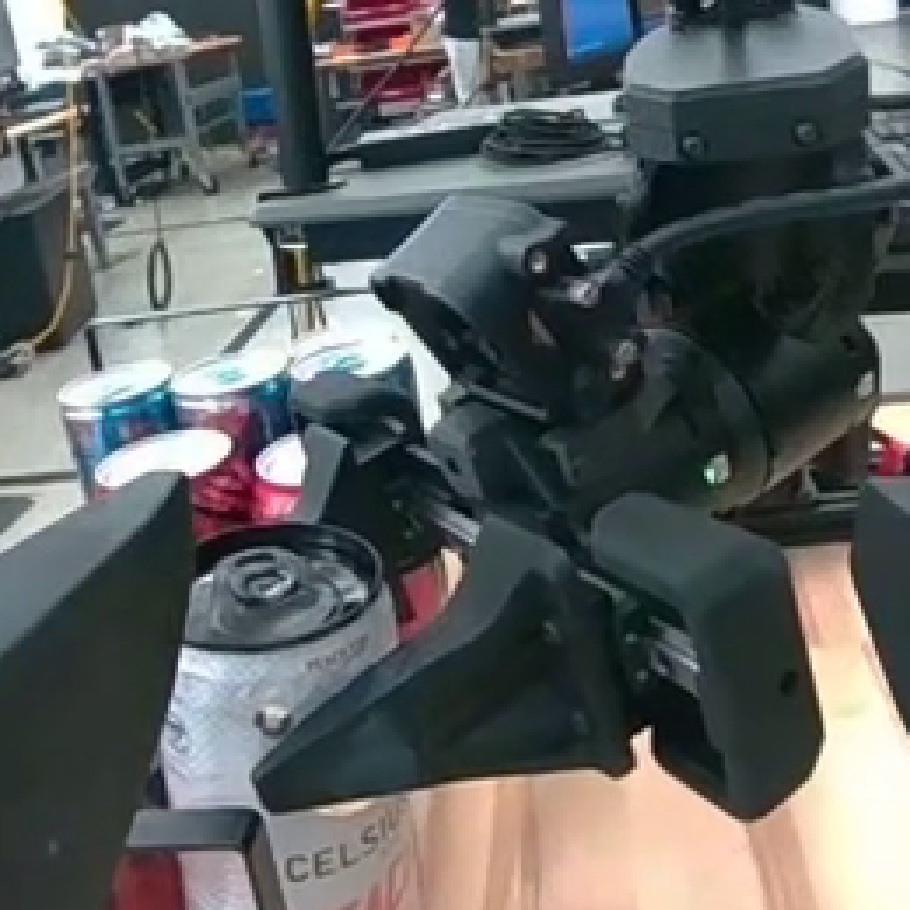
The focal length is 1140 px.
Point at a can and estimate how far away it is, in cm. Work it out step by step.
Pixel: (113, 404)
Edges: (68, 444), (171, 410)
Span in pixels = √((171 − 68)² + (444 − 410)²) = 108 px
Actual span ≈ 4.9 cm
Distance from the camera = focal length × actual span / span in pixels = 1140 × 4.9 / 108 = 51.7 cm
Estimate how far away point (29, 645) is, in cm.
7.2
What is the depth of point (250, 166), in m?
6.685
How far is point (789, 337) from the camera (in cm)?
30.9
